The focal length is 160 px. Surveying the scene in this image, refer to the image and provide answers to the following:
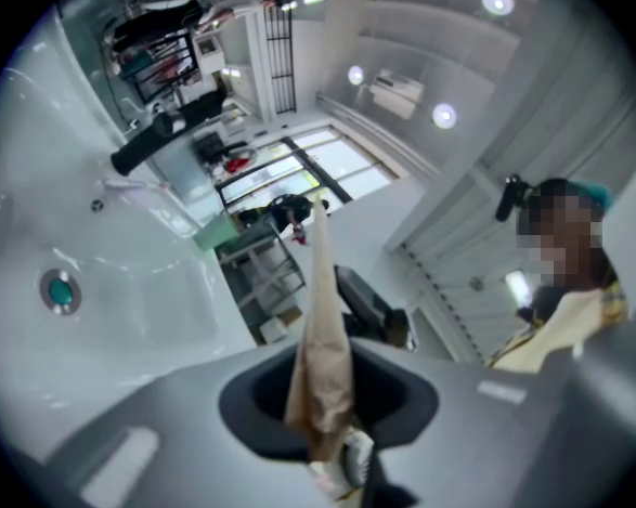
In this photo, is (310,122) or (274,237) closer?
(274,237)

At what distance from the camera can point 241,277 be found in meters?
2.214

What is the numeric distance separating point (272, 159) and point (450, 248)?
4557mm

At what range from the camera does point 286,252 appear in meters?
1.667

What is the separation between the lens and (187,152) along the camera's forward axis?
2.425 m

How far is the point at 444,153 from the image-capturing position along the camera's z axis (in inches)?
127.31

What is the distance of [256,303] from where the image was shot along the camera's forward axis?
2.160 meters

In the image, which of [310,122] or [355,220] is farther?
[310,122]

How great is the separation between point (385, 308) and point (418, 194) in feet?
14.010

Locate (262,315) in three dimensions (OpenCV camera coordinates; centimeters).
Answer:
(-77.0, 85.3, 212.4)

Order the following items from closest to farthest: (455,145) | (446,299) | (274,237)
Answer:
1. (274,237)
2. (446,299)
3. (455,145)

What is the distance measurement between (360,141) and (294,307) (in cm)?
505.4

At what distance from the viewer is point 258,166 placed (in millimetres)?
3968

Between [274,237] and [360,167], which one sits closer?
[274,237]

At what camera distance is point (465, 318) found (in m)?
2.089

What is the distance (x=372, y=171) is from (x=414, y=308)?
3.611 meters

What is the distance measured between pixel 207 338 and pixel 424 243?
2.790 meters

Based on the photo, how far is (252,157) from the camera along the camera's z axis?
3704 mm

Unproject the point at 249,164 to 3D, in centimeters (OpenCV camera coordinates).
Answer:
(-175.1, -229.4, 372.3)

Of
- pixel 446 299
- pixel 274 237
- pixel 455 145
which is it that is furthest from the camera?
pixel 455 145

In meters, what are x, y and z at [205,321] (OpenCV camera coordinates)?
(-0.178, 0.104, 0.218)

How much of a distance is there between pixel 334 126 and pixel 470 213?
550.2 centimetres

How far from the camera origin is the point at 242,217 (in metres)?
2.136
